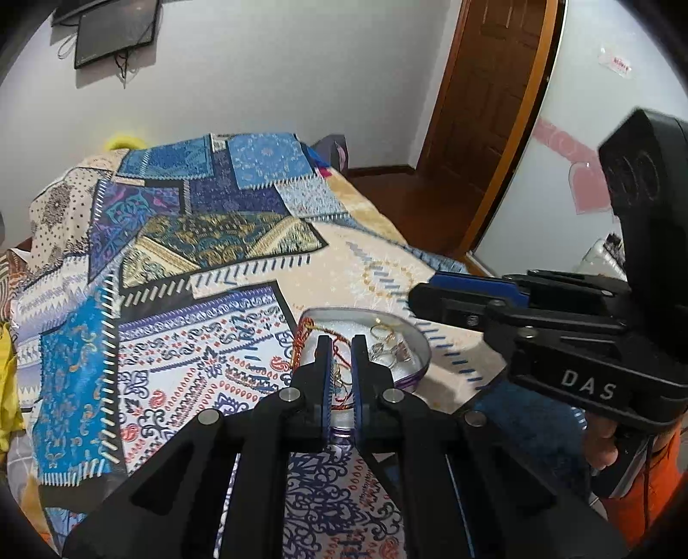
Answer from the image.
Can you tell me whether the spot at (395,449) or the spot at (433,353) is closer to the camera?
the spot at (395,449)

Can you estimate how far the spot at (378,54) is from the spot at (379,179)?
approximately 97.8 cm

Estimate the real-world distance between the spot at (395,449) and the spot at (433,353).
approximately 15.3 cm

